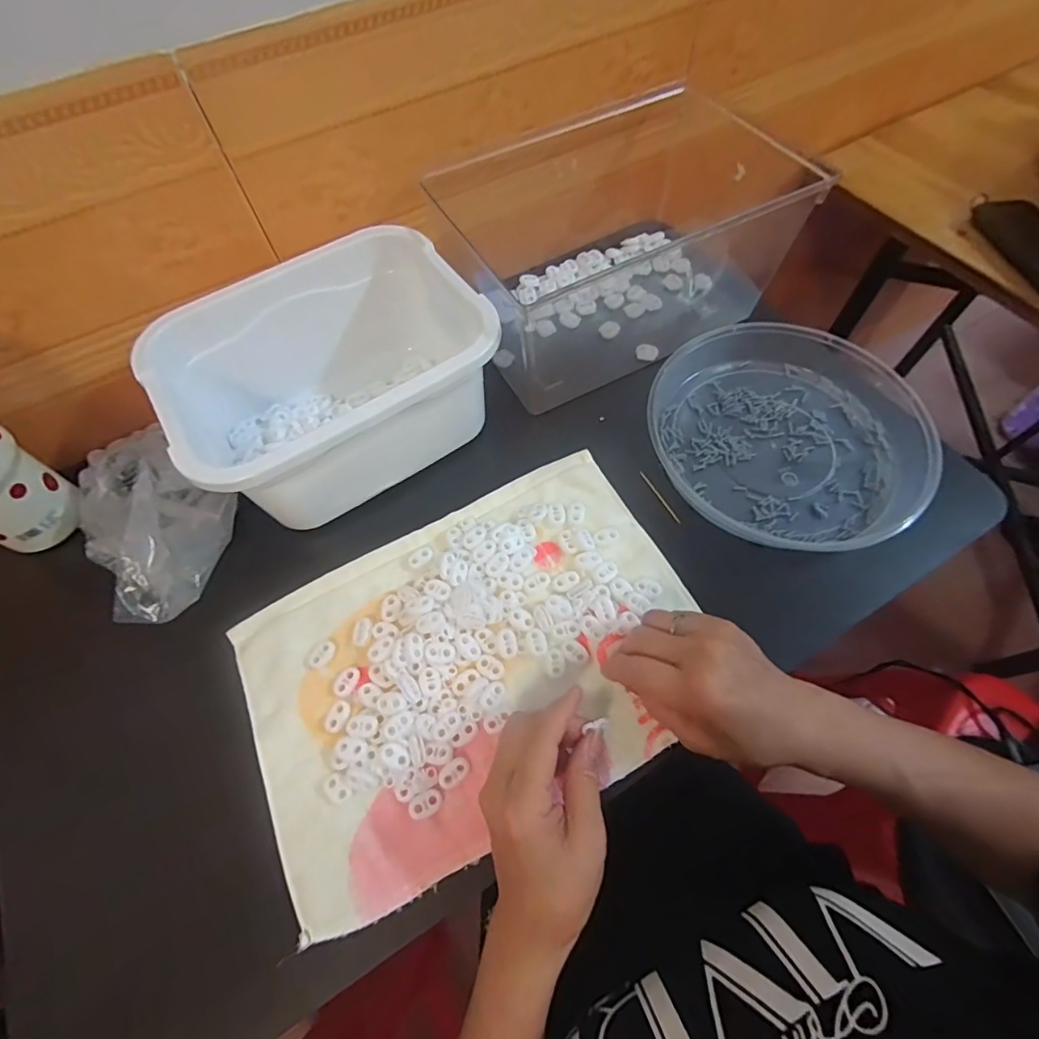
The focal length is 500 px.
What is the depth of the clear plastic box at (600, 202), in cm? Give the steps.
Endpoints: (492, 304), (828, 171)
True span ≈ 36.6 cm
Apparent span = sqrt((828 - 492)^2 + (304 - 171)^2) = 361 px
Depth = focal length * true span / apparent span = 500 * 36.6 / 361 = 50.7 cm
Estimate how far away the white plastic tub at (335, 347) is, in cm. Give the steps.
Endpoints: (167, 452), (495, 309)
True span ≈ 31.1 cm
Apparent span = sqrt((495 - 167)^2 + (452 - 309)^2) = 358 px
Depth = focal length * true span / apparent span = 500 * 31.1 / 358 = 43.4 cm
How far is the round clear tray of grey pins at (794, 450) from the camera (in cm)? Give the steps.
Endpoints: (650, 437), (939, 437)
True span ≈ 25.7 cm
Apparent span = 939 - 650 = 289 px
Depth = focal length * true span / apparent span = 500 * 25.7 / 289 = 44.5 cm
